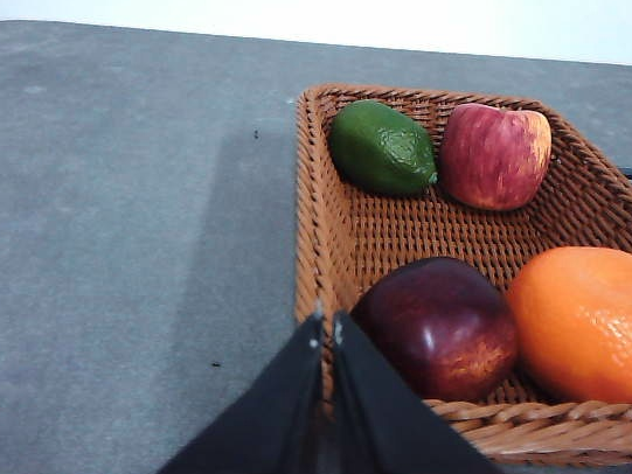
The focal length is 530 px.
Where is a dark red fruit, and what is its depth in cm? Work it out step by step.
Location: (440, 326)
Opposite edges: (396, 270), (495, 386)
Apparent size = √((495 − 396)² + (386 − 270)²) = 153 px
Actual size ≈ 5.8 cm
Depth = focal length × actual size ÷ apparent size = 530 × 5.8 ÷ 153 = 20.1 cm
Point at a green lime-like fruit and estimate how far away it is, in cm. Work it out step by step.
Location: (384, 147)
Opposite edges: (331, 121), (435, 182)
Apparent size = √((435 − 331)² + (182 − 121)²) = 121 px
Actual size ≈ 8.4 cm
Depth = focal length × actual size ÷ apparent size = 530 × 8.4 ÷ 121 = 36.8 cm
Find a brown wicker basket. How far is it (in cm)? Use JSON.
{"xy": [330, 225], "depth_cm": 25.8}
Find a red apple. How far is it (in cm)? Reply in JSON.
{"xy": [495, 155], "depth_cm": 33.2}
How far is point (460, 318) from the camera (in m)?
0.201
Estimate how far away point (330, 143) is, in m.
0.374
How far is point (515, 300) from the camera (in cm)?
23.9
